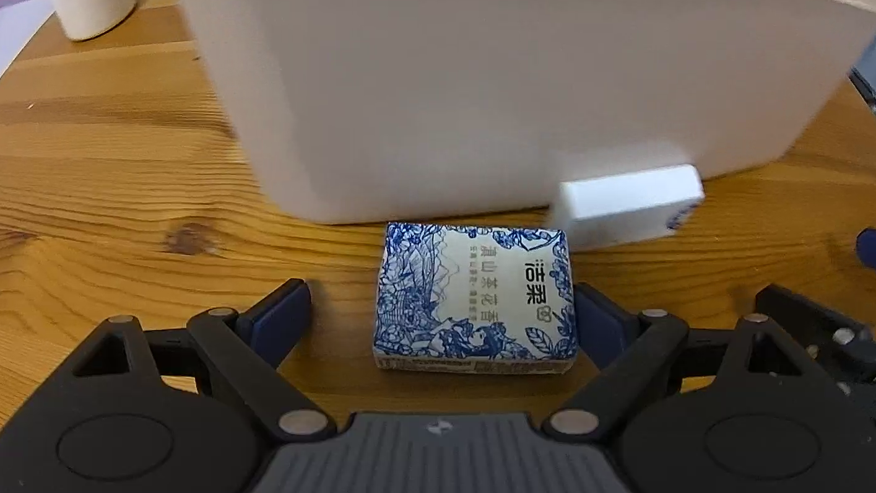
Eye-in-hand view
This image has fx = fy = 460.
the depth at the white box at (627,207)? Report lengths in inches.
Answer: The camera is 6 inches from the white box at (627,207).
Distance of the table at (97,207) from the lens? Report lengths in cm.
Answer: The depth is 17 centimeters.
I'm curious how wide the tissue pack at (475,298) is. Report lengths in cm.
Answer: I'd estimate 6 centimeters.
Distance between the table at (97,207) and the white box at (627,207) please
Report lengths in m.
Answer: They're about 0.23 meters apart.
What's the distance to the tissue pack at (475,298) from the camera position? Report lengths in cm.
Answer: The depth is 13 centimeters.
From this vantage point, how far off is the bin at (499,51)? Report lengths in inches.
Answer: It's roughly 4 inches from the lens.
